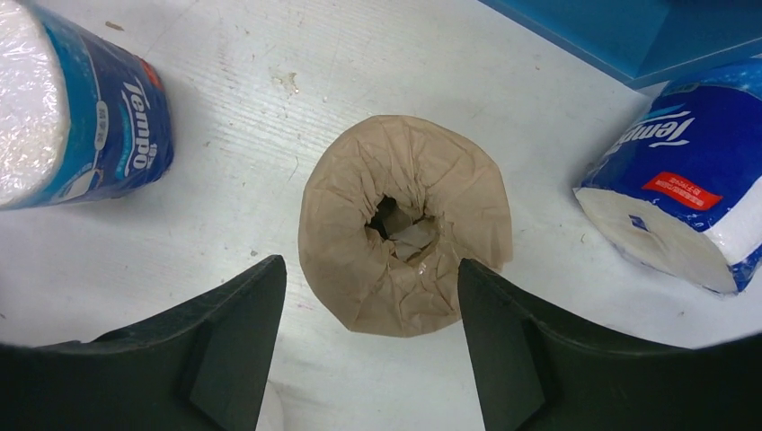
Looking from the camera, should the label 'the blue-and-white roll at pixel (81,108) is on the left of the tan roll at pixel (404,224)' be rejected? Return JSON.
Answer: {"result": "no"}
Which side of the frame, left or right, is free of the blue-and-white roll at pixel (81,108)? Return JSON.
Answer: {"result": "right"}
